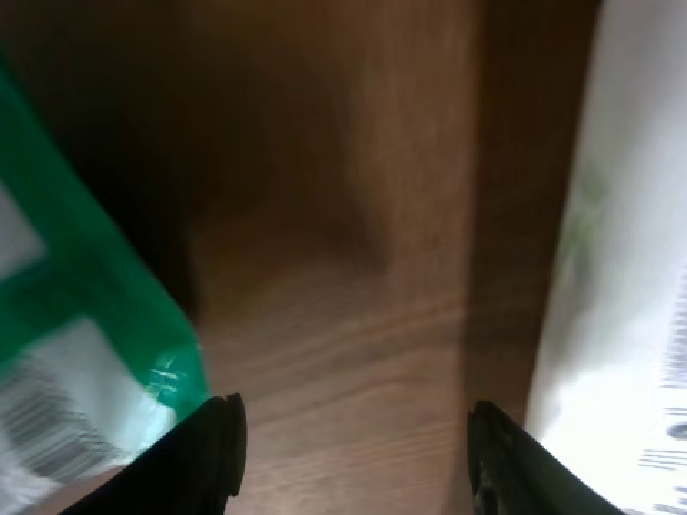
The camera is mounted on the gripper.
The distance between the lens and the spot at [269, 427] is 17.8cm.
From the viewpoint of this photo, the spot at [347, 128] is 13.1cm away.
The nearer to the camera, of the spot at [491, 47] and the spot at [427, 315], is the spot at [491, 47].
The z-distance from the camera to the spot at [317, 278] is 15.0cm.
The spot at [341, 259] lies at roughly 14.5cm from the camera.
